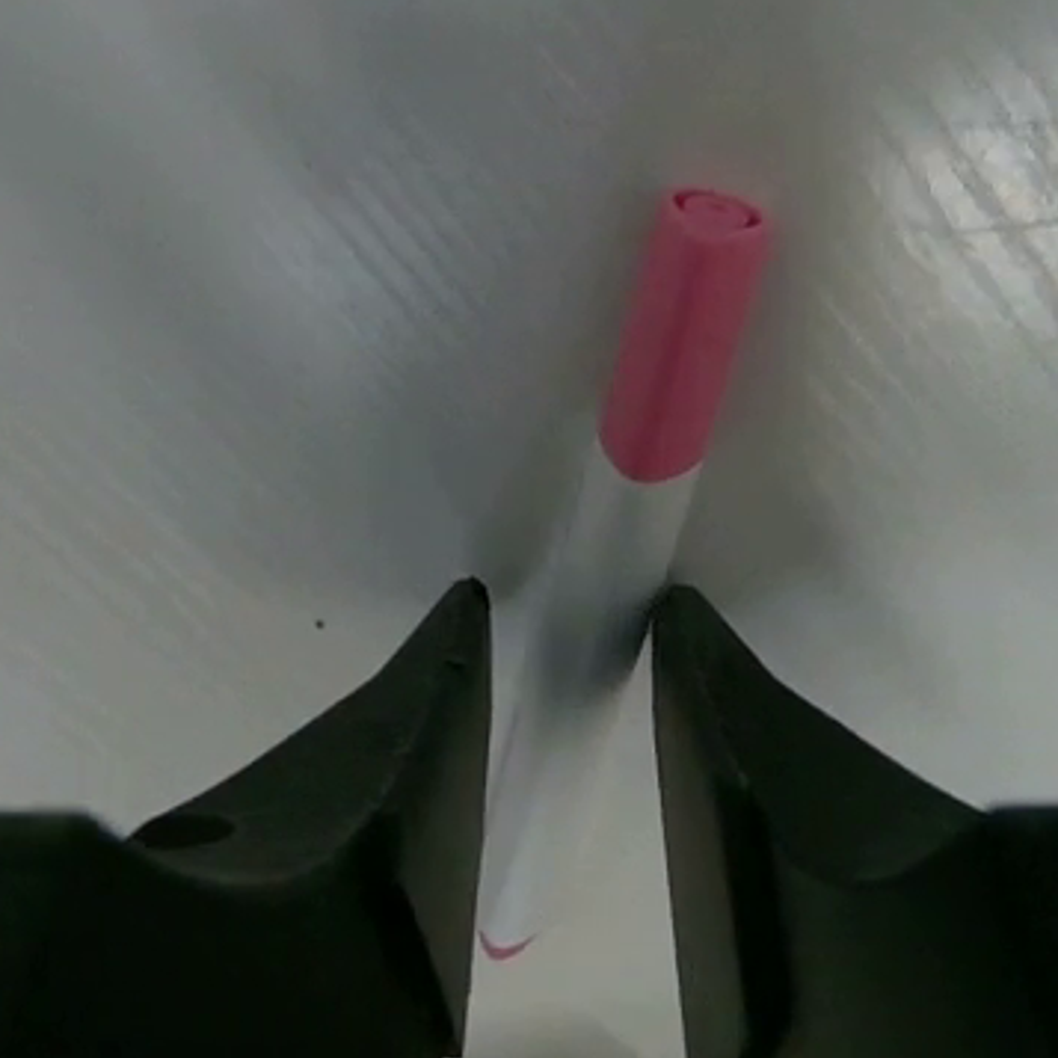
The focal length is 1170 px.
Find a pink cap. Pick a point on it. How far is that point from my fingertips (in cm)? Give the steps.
Where the fingertips would meet: at (571, 605), depth ≈ 14.9 cm
Pink cap: at (706, 256), depth ≈ 11.7 cm
Forward = object depth − fingertip depth = 11.7 − 14.9 = -3.2 cm
Right of the fingertips ≈ 1.4 cm
Down from the fingertips ≈ -3.9 cm
Distance = √(forward² + right² + down²) = √((-3.2)² + 1.4² + (-3.9)²) = 5.2 cm
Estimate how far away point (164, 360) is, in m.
0.139
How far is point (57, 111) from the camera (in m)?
0.124
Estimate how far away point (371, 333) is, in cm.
13.4
